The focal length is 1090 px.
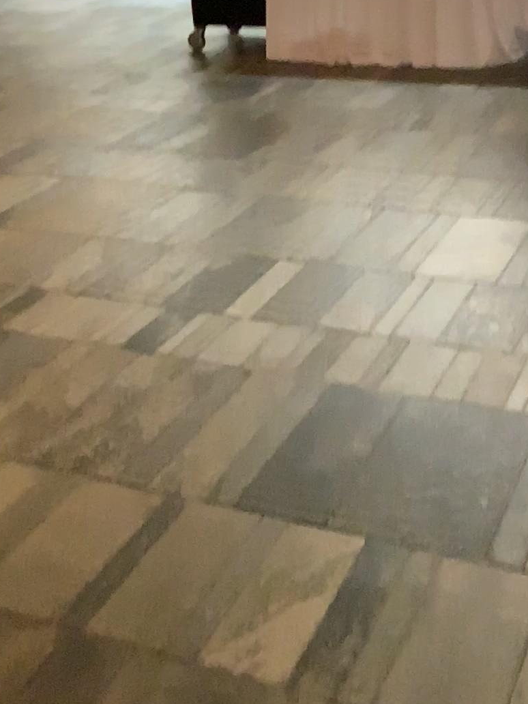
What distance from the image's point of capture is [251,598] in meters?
2.22

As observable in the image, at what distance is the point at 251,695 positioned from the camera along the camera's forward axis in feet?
6.53

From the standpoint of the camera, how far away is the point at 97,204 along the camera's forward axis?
4421 millimetres

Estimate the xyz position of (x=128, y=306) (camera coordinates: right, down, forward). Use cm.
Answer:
(-44, -15, 352)

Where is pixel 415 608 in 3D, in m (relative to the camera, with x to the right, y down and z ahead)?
(0.30, 0.50, 2.16)

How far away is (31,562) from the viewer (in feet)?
7.81

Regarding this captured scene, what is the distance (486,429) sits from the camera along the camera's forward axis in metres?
2.71

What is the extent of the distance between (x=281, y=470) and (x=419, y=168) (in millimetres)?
2338

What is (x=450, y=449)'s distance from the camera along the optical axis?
8.65 ft

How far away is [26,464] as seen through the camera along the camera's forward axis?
107 inches

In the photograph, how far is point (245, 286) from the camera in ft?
11.8

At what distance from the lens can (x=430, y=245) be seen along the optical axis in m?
3.82

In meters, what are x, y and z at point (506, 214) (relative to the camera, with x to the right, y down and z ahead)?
(0.91, -0.52, 4.03)
